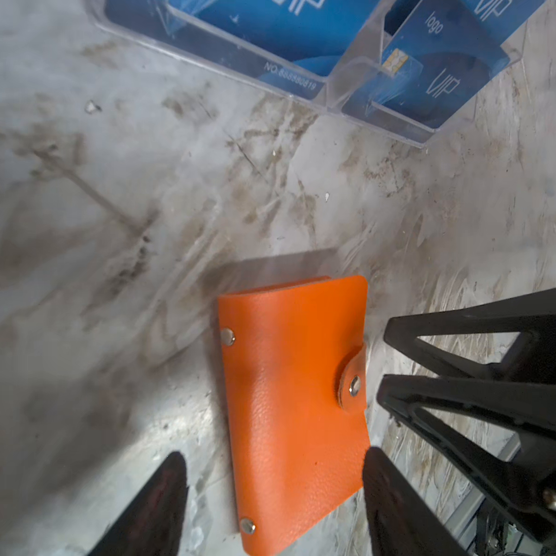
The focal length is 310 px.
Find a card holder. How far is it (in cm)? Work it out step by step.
Pixel: (293, 400)
Opposite edges: (291, 283), (311, 528)
Span in pixels = √((311 − 291)² + (528 − 283)²) = 246 px
Real span ≈ 10.6 cm
Depth = focal length × real span ÷ span in pixels = 310 × 10.6 ÷ 246 = 13.4 cm
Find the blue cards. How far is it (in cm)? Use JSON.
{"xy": [436, 72], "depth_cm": 15.5}
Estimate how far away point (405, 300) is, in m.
0.21
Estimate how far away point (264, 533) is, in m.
0.13
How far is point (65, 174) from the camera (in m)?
0.09
